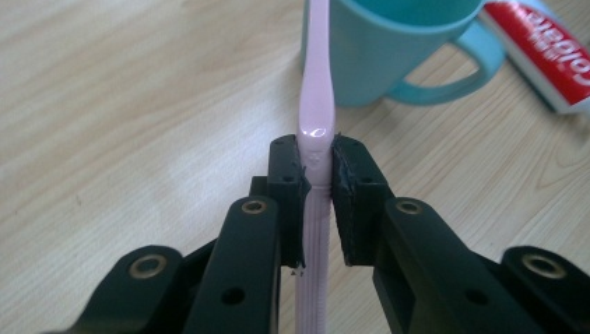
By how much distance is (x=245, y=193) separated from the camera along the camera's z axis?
0.208 meters

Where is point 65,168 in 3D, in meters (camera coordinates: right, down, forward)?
(-0.152, 0.001, 0.198)

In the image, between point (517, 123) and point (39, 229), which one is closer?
point (39, 229)

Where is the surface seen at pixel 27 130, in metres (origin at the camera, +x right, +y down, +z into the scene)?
(-0.178, -0.024, 0.201)

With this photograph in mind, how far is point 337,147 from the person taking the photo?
95mm

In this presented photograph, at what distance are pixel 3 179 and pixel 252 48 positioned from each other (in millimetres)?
187

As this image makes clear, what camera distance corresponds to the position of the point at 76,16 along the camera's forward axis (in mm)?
222

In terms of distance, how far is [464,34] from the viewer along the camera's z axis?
147 millimetres

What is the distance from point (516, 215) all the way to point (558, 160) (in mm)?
65

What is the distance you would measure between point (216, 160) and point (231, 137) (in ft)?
0.063

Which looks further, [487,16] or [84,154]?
[487,16]

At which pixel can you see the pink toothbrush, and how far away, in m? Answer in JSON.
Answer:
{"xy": [316, 104], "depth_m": 0.090}

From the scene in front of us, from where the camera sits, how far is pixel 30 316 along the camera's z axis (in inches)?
7.04

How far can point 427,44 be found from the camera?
5.52 inches

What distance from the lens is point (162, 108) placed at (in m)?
0.215

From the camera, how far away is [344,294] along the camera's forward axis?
0.203 metres

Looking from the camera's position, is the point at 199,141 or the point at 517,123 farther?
the point at 517,123

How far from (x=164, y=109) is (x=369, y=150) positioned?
0.152 meters
